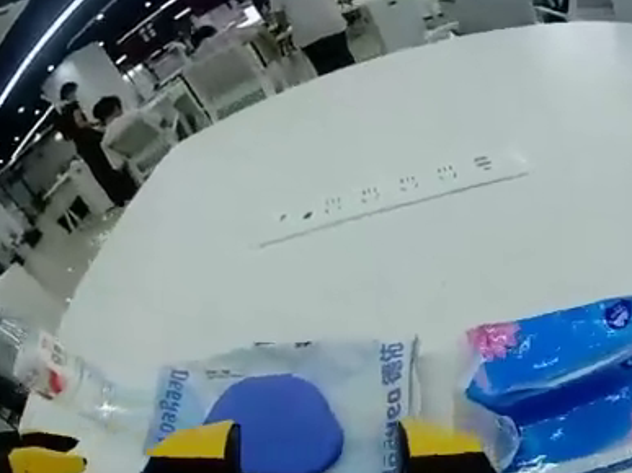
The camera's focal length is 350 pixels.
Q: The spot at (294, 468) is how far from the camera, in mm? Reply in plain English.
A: In this image, the depth of the spot at (294, 468) is roughly 171 millimeters.
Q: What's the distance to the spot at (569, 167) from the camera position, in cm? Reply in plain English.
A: The camera sees the spot at (569, 167) at a depth of 26.6 centimeters.
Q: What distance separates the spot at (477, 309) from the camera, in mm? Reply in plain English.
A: Along the camera's viewing axis, the spot at (477, 309) is 214 millimeters out.
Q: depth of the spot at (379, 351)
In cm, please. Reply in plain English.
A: The camera sees the spot at (379, 351) at a depth of 20.5 centimeters.
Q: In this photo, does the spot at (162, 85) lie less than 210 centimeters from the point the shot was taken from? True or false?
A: false
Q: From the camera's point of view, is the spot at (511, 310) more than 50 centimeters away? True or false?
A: false
